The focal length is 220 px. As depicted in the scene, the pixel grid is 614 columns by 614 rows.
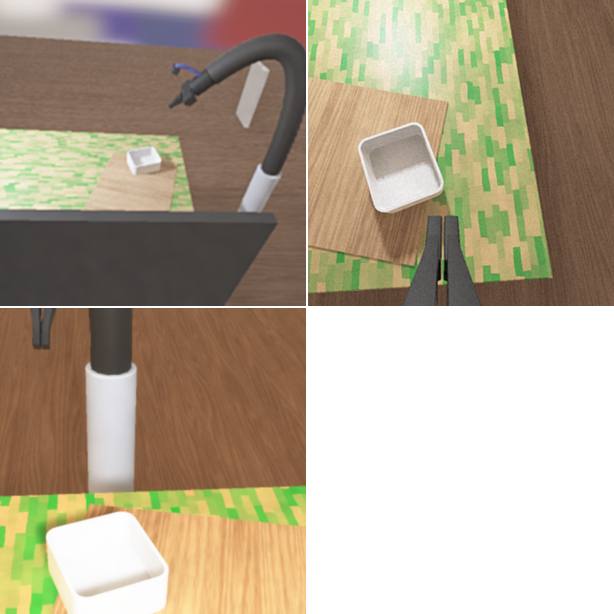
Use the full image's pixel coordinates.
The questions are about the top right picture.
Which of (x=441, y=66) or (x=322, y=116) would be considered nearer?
(x=322, y=116)

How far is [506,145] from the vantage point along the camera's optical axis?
389mm

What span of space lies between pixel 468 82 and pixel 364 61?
0.670 ft

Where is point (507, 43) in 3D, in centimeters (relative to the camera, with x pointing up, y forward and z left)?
(22.0, 45.5, -9.3)

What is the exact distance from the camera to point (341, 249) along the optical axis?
0.316m

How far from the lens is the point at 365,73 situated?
0.409m

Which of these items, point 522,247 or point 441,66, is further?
point 441,66

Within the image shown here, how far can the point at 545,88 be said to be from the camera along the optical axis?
4.360 ft

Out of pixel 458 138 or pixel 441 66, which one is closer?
pixel 458 138

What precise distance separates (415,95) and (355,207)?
0.218 meters

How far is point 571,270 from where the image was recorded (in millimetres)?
1049

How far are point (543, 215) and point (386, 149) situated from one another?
0.964m

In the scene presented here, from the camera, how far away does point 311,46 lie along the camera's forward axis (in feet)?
1.368

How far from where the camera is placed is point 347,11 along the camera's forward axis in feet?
1.472

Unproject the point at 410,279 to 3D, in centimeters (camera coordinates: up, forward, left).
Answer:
(-18.1, 31.6, 7.3)

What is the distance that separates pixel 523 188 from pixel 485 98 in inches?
6.82

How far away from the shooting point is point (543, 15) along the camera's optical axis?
1496 mm

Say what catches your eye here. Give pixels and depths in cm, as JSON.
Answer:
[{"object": "tray", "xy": [401, 168], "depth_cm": 35.6}]
